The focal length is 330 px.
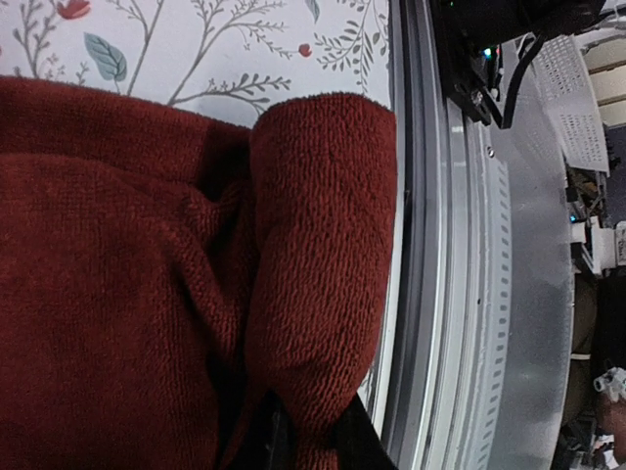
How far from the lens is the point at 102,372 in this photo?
7.2 centimetres

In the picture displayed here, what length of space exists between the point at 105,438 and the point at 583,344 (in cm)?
95.7

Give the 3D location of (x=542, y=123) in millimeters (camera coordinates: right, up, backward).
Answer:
(381, 174, -437)

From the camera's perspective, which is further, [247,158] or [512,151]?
[512,151]

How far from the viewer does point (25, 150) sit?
68 mm

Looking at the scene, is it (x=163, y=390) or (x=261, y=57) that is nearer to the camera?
(x=163, y=390)

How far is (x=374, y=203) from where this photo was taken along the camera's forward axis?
0.265ft

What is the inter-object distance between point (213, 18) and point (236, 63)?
0.076 ft

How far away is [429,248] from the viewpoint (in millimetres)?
188

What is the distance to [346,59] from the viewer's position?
15.7 cm

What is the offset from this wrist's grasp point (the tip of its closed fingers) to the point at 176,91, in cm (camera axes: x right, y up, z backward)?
(-4.6, 10.0, -0.8)

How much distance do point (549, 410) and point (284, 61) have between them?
56.1 cm

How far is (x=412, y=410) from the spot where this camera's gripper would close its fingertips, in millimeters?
109

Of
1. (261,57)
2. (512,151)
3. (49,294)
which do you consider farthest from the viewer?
(512,151)

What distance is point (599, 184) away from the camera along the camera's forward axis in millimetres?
582

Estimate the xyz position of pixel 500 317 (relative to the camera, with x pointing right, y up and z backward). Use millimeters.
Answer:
(153, -70, -232)

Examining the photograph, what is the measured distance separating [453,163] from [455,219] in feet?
0.130

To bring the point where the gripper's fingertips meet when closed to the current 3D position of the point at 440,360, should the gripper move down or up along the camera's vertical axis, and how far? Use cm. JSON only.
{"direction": "down", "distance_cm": 2.6}

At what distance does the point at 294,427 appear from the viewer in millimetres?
70

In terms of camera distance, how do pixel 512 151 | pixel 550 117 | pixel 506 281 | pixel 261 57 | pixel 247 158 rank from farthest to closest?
pixel 550 117
pixel 512 151
pixel 506 281
pixel 261 57
pixel 247 158

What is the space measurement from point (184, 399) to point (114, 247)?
0.150ft

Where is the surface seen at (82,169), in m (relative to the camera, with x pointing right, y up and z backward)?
(-0.061, 0.016, -0.074)

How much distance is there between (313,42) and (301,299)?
0.127 meters

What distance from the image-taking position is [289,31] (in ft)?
0.445

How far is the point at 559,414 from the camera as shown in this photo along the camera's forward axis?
0.429 m

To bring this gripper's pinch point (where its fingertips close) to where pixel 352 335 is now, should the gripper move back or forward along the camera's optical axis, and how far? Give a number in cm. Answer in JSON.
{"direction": "back", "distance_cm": 1.9}

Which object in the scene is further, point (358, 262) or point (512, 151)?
point (512, 151)
